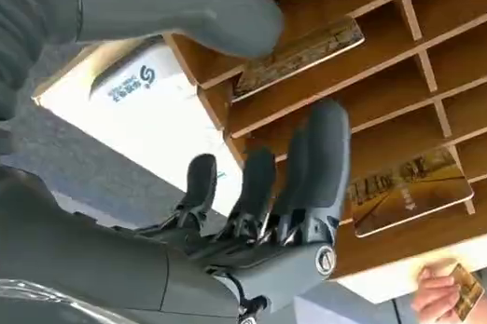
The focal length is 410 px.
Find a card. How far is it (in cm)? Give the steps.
Pixel: (417, 187)
Edges: (352, 209), (461, 170)
Apparent size = sqrt((461 - 352)^2 + (209 - 170)^2) = 116 px
Real size ≈ 5.0 cm
Depth = focal length * real size / apparent size = 410 * 5.0 / 116 = 17.7 cm
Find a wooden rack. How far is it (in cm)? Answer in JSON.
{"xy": [469, 56], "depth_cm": 18.1}
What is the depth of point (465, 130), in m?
0.185
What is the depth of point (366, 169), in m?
0.200
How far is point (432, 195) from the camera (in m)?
0.171
